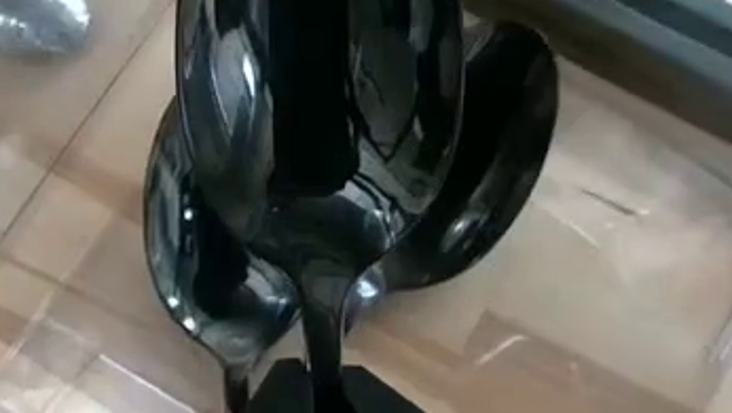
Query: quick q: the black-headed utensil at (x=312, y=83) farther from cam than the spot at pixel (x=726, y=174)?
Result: no
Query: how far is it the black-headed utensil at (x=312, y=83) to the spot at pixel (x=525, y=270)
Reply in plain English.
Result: The straight-line distance between the black-headed utensil at (x=312, y=83) and the spot at pixel (x=525, y=270) is 0.097m.
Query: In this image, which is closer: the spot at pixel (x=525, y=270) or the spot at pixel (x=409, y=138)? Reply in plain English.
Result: Of the spot at pixel (x=525, y=270) and the spot at pixel (x=409, y=138), the one in front from the camera's view is the spot at pixel (x=409, y=138).
